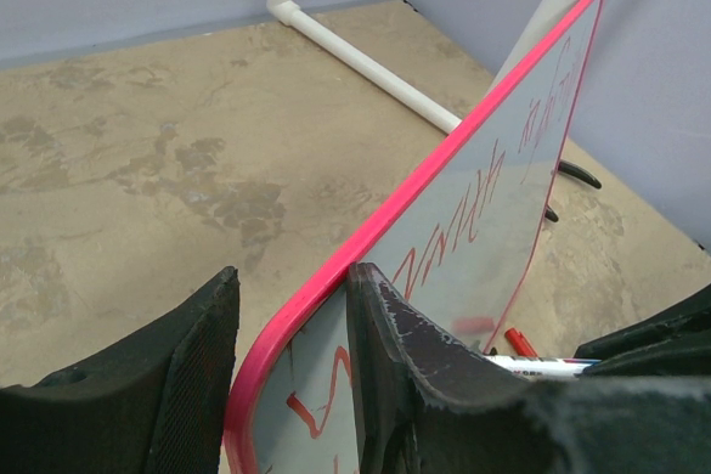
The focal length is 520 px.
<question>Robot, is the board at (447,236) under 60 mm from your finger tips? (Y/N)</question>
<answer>N</answer>
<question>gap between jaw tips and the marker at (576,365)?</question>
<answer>The marker at (576,365) is 207 mm away.</answer>
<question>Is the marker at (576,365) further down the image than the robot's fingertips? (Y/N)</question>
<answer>Y.</answer>
